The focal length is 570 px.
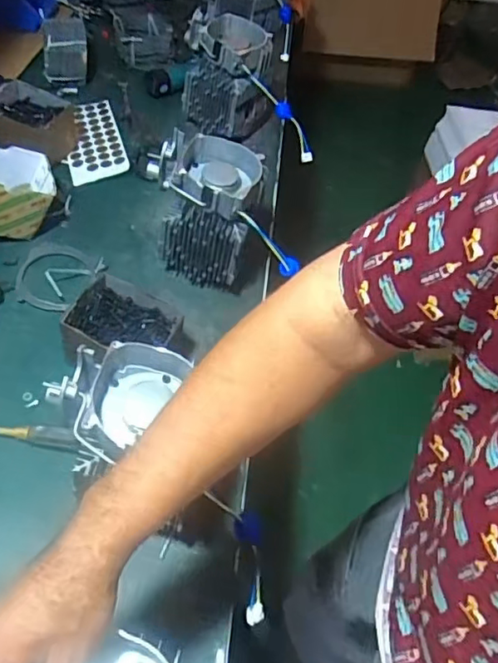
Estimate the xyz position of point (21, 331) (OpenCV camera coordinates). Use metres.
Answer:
(-0.322, 0.000, 0.792)

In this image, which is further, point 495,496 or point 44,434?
point 44,434

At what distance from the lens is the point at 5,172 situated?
853 millimetres

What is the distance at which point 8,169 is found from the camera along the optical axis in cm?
85.0

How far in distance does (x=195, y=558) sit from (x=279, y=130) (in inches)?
31.18

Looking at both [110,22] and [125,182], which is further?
[110,22]

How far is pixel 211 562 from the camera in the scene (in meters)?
0.688

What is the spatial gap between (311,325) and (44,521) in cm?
44.3

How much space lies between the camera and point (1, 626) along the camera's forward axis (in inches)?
15.37

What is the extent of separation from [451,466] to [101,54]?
1.134m

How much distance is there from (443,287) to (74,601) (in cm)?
31.2

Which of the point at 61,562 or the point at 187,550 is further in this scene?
the point at 187,550

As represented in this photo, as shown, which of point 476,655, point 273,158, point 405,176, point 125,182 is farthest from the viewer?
point 405,176

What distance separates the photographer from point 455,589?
1.001ft

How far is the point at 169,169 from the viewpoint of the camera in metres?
0.751

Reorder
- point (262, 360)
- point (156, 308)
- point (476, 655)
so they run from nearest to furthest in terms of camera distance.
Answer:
point (476, 655) → point (262, 360) → point (156, 308)

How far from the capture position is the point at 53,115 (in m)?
0.935

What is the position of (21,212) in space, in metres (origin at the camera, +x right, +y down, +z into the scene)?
(-0.338, -0.177, 0.815)

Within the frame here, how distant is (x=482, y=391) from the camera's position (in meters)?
0.294

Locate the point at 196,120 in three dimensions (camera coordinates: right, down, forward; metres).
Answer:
(-0.100, -0.405, 1.062)

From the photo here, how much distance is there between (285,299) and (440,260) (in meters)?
0.119

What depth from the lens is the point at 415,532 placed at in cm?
37.4
